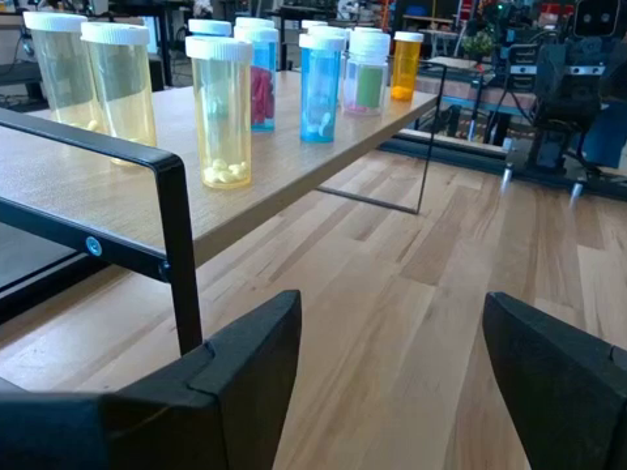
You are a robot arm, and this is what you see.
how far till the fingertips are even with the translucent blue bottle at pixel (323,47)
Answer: roughly 0.173 metres
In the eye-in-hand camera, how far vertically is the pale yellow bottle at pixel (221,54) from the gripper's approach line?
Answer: up 0.067 metres
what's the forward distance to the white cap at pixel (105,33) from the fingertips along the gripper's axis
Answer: roughly 0.099 metres
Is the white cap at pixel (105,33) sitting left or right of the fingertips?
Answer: left
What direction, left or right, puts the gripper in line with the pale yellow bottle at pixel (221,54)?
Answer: left
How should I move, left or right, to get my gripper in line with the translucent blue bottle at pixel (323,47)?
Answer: left
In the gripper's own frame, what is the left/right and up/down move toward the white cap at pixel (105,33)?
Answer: left 0.119 metres / up 0.077 metres
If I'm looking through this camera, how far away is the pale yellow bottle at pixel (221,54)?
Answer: roughly 0.164 metres
